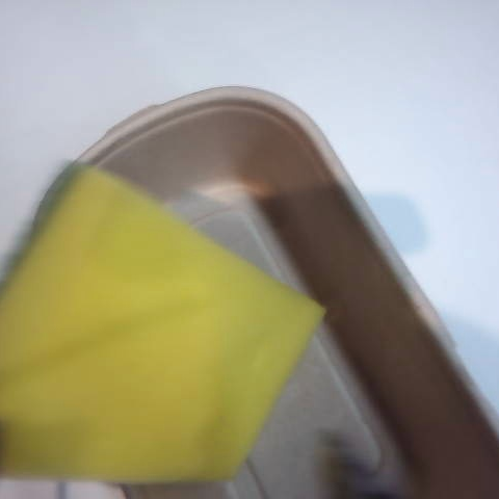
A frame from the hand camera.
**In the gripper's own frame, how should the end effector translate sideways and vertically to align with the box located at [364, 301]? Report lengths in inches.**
You'd move 2.6 inches to the right and 1.0 inches down.

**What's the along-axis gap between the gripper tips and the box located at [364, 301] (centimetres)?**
7.5 centimetres in the pointing direction.

